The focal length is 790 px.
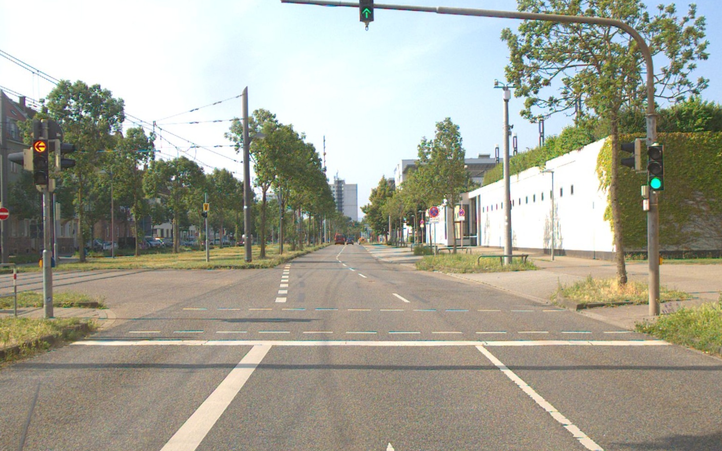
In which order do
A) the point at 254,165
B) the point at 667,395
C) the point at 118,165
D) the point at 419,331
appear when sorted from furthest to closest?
1. the point at 118,165
2. the point at 254,165
3. the point at 419,331
4. the point at 667,395

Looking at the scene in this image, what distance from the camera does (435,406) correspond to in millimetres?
7316

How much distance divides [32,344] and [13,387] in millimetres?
2241

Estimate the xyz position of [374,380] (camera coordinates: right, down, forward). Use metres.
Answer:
(0.15, 1.59, 8.55)

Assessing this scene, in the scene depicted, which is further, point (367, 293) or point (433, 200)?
point (433, 200)

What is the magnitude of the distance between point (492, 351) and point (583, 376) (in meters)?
2.21

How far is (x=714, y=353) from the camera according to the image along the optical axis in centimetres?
1042

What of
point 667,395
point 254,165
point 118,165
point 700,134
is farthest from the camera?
point 118,165

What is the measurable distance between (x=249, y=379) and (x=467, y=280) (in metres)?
21.7

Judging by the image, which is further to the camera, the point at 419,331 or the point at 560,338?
the point at 419,331

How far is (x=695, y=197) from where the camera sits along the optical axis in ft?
125

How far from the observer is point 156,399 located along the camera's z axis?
758cm

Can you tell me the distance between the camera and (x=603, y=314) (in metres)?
16.0

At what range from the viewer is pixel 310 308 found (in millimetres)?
17637

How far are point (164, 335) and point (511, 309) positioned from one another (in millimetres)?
8209

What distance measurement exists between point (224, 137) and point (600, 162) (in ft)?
72.4

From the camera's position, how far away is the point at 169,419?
6.72 meters

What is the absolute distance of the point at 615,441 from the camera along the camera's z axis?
6.06 meters

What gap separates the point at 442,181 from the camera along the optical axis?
157ft

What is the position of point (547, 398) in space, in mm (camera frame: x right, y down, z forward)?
(1807, 1594, 7660)

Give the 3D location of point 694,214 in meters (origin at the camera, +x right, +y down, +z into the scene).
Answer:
(16.10, -0.51, 38.22)

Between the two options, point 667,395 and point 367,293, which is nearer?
point 667,395

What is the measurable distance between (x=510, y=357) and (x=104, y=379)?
500 cm
